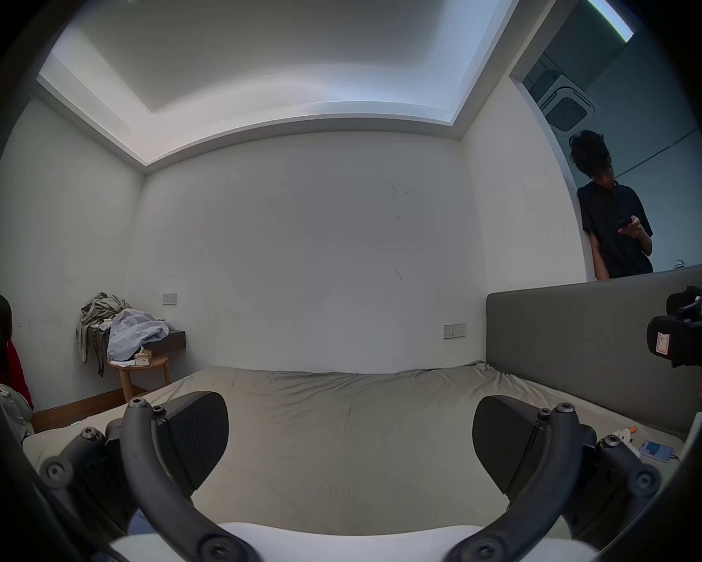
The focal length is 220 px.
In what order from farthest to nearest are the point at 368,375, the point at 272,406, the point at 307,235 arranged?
the point at 307,235 → the point at 368,375 → the point at 272,406

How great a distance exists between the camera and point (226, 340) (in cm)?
134.3

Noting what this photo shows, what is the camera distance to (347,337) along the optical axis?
4.417ft

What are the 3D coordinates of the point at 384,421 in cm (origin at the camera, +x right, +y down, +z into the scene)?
(12.7, 53.7, 71.9)

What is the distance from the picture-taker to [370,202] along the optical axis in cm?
144.8

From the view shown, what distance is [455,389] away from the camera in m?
0.947

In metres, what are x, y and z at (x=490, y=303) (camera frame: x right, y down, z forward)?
(0.939, 0.143, 1.275)

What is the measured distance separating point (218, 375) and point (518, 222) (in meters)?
2.062

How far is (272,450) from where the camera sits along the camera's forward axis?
508 mm

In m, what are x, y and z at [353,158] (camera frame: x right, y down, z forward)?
(0.020, -0.926, 1.492)

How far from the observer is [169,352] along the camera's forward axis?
3.617 feet

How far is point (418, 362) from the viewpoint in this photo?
1324 millimetres

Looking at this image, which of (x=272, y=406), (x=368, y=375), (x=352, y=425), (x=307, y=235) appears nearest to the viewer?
(x=352, y=425)

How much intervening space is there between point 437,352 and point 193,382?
1540 millimetres

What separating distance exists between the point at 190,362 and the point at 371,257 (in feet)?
5.223

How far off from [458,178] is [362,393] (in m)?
1.652

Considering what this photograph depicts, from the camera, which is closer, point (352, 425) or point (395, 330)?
point (352, 425)

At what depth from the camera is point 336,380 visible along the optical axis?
1194mm

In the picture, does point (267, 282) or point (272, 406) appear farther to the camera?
point (267, 282)

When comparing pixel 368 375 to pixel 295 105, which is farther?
pixel 295 105

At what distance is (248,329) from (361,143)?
1.618 metres

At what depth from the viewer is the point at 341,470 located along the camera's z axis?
1.447 ft

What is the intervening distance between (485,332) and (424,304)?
0.519 meters
